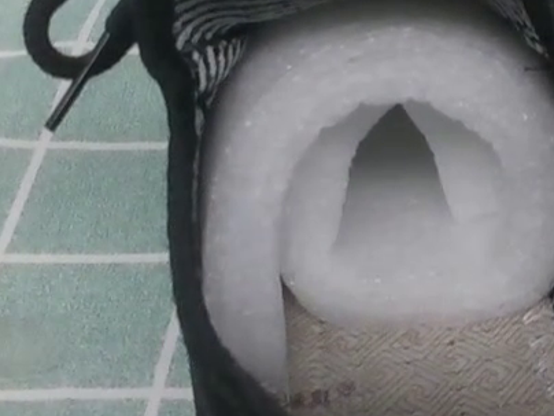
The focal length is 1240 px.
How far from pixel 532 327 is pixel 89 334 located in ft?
0.357

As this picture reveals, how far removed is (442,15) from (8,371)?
139 millimetres

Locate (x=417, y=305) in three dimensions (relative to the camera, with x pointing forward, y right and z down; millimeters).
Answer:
(238, 27, 19)

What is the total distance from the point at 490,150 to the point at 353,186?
29 mm

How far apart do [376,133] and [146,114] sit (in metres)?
0.118

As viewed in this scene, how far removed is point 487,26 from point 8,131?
17.8 cm

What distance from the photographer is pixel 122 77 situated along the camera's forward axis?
35.6 cm

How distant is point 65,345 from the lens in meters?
0.292

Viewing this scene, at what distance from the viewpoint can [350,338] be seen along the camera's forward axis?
0.241 meters

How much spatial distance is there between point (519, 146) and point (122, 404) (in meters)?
0.111

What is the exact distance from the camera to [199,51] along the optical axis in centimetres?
20.8

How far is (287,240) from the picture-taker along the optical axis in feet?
0.755

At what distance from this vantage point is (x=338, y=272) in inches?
9.40

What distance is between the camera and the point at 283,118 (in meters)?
0.214

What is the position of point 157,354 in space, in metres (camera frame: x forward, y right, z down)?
(0.285, -0.027, 0.033)

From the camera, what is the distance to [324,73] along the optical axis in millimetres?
210

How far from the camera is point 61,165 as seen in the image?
33.4cm

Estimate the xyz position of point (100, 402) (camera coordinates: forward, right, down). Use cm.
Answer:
(27.9, -3.8, 4.3)
